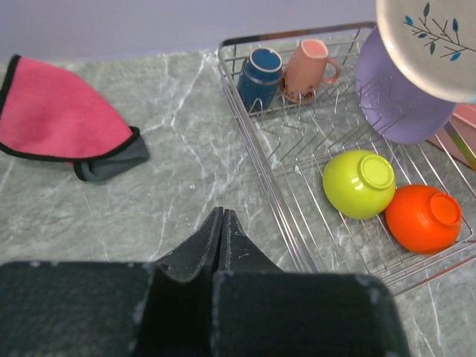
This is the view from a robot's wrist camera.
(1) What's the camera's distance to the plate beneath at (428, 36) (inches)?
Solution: It's about 12.7 in away.
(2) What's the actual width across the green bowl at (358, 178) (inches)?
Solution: I'd say 4.0 in.
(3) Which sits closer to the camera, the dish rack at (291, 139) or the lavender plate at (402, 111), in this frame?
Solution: Pretty sure it's the lavender plate.
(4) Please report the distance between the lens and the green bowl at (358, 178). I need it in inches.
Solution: The green bowl at (358, 178) sits about 16.2 in away.
